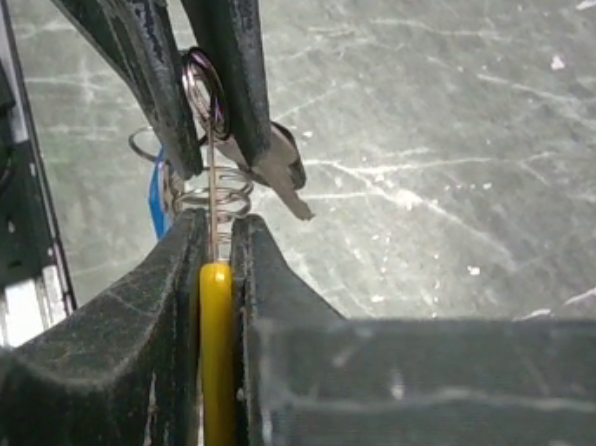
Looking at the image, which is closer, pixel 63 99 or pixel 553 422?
pixel 553 422

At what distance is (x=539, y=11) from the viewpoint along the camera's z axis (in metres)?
0.602

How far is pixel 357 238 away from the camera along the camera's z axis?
523 mm

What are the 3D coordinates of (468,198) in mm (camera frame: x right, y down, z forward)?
(130, -20, 536)

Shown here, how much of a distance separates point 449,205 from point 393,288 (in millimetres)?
81

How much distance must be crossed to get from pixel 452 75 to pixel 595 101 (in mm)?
117

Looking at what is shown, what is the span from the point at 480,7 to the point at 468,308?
0.894ft

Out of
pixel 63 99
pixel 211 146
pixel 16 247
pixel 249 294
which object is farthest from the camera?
pixel 63 99

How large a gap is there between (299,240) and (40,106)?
9.80 inches

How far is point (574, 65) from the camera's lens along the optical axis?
58.1cm

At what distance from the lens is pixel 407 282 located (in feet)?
1.677

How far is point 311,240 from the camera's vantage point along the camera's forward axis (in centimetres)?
52.1

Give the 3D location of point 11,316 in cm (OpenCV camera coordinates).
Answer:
(-21.0, 6.8, 49.5)

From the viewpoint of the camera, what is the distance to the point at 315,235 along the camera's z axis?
1.714 ft

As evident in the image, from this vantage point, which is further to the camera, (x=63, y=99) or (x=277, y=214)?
(x=63, y=99)

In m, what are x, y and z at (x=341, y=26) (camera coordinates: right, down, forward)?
(0.038, -0.174, 0.593)

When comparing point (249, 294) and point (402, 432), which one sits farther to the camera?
point (249, 294)

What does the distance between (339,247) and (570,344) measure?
484 mm

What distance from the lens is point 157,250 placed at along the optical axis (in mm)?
120

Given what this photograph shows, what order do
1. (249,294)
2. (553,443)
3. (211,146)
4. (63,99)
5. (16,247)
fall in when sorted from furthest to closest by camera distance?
(63,99) → (16,247) → (211,146) → (249,294) → (553,443)

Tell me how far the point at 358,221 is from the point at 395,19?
0.195 metres

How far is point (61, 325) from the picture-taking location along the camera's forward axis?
8.6 centimetres

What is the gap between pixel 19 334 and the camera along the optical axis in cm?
49.1
